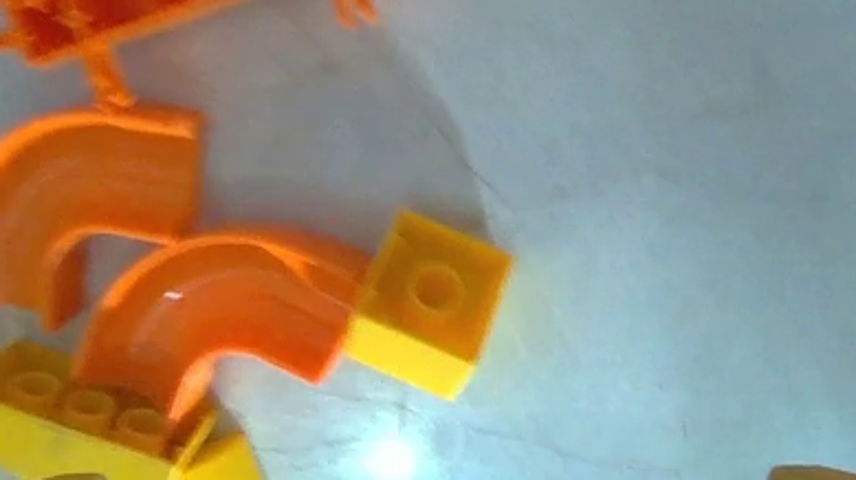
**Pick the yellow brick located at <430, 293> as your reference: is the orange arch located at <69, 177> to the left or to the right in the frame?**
Left

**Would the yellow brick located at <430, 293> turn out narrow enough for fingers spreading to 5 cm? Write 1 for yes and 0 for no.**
1

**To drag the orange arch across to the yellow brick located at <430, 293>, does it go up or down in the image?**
Down

